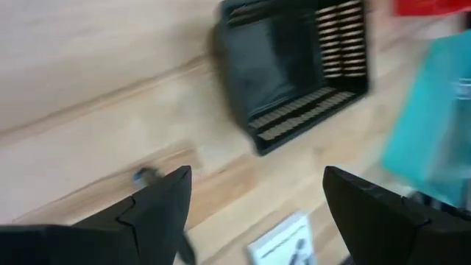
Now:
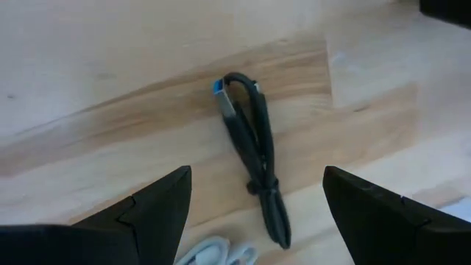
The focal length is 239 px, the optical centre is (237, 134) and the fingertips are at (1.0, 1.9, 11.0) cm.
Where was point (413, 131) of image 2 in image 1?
[255, 178]
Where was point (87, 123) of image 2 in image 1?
[60, 206]
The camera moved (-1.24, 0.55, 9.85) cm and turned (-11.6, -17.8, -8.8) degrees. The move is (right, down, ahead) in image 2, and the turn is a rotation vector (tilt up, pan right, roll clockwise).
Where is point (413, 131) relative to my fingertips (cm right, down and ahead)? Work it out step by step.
In image 1: (255, 178)
Lens distortion: small
Without the rotation = (255, 178) rotated by (11.6, 17.8, 8.8) degrees = (329, 139)
Parallax in x = 329 - 413 = -84 px
Pixels from centre = 329 - 237 = 92 px
Depth = (focal length * move right - pixels from centre * move ahead) / parallax = (239 * (-1.24) - 92 * 9.85) / (-84) = (-296.36 - 906.2) / (-84) = -1202.56 / (-84) = 14.3 cm
Right of the camera ≈ 10.7 cm
Down from the camera ≈ -0.2 cm
From the fingertips = (right, down, depth) - fingertips = (10.7, -0.2, 14.3) - (1.0, 1.9, 11.0) = (9.7, -2.1, 3.3) cm
Would the fingertips close on that exact spot? no
